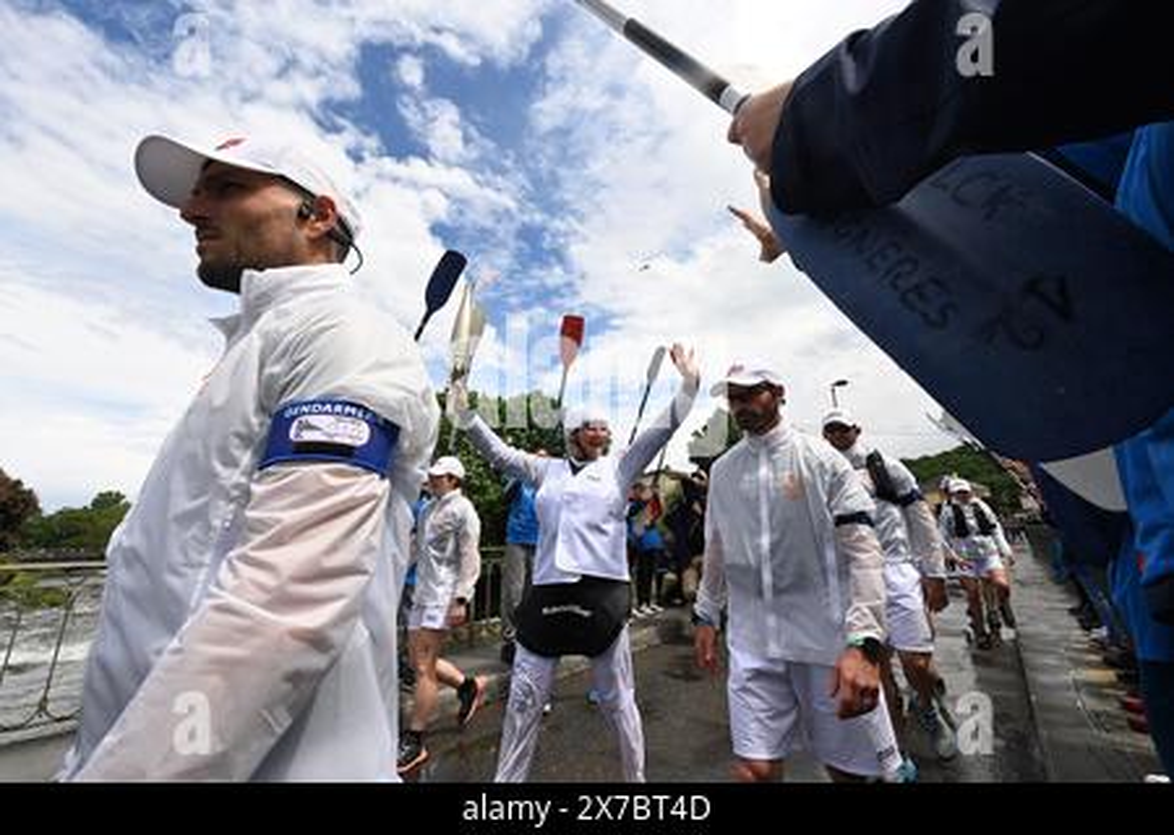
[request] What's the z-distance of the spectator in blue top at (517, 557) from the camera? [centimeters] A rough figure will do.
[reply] approximately 438 centimeters
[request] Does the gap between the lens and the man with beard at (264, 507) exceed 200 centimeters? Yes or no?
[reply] no
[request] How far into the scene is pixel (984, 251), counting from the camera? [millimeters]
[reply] approximately 932 millimeters
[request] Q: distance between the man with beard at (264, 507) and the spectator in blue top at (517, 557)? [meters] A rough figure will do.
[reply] approximately 3.42 meters
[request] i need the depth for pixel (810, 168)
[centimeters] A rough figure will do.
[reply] approximately 95 centimeters
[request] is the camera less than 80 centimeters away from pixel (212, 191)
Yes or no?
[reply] no
